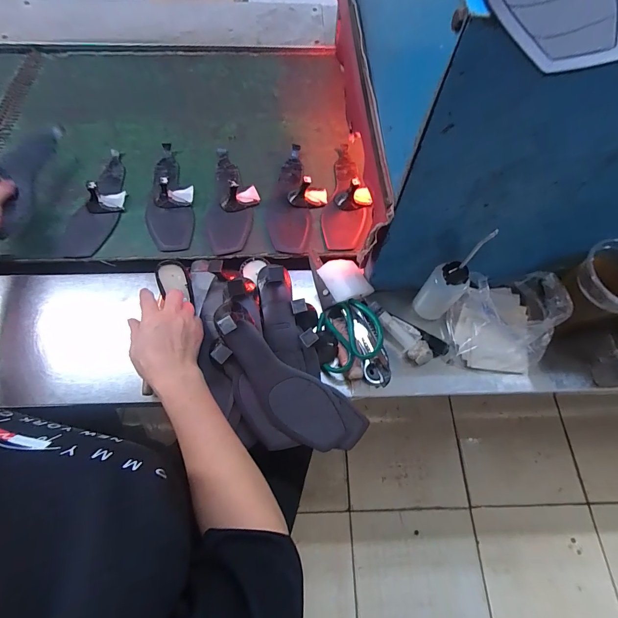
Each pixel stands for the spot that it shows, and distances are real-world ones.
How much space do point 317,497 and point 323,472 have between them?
0.079 metres

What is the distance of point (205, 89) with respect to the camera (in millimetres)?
718

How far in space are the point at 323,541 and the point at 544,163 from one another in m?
1.158

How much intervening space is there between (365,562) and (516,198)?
3.713ft

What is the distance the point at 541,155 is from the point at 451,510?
3.800 ft

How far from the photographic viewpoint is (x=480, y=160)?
0.932 feet

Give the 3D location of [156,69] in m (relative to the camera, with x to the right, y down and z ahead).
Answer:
(-0.353, -0.556, 0.764)

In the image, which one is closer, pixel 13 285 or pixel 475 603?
pixel 13 285

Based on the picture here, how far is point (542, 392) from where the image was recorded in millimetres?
454

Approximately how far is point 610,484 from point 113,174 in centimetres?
173.0

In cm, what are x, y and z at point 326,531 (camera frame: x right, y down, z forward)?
(5.6, 71.2, 105.5)

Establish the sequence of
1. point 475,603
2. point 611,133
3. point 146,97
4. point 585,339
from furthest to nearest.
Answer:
1. point 475,603
2. point 146,97
3. point 585,339
4. point 611,133

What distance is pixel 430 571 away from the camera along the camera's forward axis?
1019 mm

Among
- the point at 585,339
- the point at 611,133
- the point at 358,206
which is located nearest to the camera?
the point at 611,133

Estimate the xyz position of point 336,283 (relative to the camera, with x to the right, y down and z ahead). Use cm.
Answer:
(3.7, -3.5, 44.5)

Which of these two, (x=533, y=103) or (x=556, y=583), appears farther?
(x=556, y=583)

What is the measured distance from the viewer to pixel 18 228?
0.544m

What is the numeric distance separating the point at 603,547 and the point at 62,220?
1.750 m

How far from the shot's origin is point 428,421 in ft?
3.888

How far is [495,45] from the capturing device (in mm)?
204

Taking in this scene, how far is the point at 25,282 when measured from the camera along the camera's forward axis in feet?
1.659

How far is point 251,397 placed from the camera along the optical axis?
1.393 feet

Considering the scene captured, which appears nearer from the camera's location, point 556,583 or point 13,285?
point 13,285
